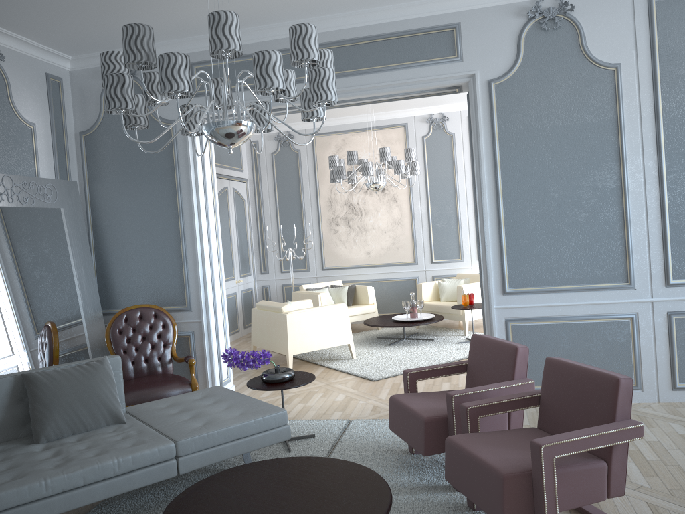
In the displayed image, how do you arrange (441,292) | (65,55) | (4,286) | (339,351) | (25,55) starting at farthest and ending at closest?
(441,292) > (339,351) > (65,55) > (25,55) > (4,286)

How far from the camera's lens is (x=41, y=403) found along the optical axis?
9.27 ft

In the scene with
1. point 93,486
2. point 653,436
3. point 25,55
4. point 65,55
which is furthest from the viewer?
point 65,55

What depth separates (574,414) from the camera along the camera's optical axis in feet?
7.91

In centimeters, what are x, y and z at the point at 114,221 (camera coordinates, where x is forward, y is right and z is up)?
(460, -177, 20)

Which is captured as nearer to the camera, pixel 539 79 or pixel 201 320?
pixel 539 79

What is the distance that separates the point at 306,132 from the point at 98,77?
3.69 m

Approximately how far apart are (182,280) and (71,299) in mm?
777

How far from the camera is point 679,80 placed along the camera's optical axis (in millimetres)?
3707

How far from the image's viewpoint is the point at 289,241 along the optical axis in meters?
8.11

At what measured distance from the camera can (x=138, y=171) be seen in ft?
14.9

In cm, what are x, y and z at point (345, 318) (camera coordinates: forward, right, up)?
(572, 3, -69)

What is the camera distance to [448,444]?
2462mm

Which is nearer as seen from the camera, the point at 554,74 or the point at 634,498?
the point at 634,498

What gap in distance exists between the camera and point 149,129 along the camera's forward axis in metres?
4.50

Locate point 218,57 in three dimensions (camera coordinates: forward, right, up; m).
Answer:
(2.19, -0.46, 0.69)

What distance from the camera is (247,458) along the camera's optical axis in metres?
3.16

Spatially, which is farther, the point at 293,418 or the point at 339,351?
the point at 339,351

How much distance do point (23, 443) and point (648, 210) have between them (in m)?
3.77

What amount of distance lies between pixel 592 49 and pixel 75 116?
379cm

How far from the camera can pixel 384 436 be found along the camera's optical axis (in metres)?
3.55

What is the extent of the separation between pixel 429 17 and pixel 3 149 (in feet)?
9.76

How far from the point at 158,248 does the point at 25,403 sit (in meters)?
1.78
